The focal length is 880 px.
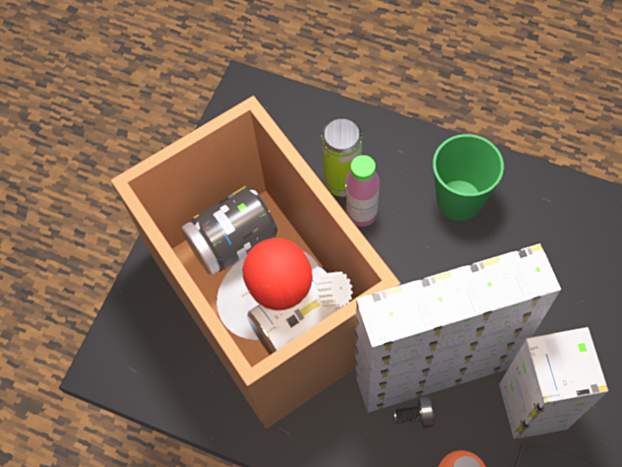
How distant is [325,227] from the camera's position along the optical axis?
1067 mm

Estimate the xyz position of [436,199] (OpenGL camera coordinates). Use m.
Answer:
(0.179, 0.048, -1.252)

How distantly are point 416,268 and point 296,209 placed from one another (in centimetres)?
19.1

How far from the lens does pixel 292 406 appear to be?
3.664 feet

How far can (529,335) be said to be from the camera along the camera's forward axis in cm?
101.7

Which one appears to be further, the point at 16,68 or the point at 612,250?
the point at 16,68

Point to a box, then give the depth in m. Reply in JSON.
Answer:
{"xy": [450, 326], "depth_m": 0.885}

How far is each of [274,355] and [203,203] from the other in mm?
316

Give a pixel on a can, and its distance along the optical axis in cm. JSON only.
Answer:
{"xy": [340, 153], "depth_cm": 114.1}

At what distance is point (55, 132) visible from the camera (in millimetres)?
2353

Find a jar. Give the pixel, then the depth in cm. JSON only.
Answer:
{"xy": [229, 230], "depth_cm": 111.8}

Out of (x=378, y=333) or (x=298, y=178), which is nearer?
(x=378, y=333)

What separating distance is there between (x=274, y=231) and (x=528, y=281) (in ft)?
1.226

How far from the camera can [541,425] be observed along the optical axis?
1.051m

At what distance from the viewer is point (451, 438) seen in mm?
1113

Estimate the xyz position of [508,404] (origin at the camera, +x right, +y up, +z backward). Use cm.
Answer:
(24.8, -21.5, -110.6)

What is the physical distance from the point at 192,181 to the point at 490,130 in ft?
4.417

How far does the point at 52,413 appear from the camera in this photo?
203.9 cm

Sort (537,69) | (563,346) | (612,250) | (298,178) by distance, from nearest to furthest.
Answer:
(563,346) → (298,178) → (612,250) → (537,69)

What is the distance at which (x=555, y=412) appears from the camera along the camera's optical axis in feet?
3.253
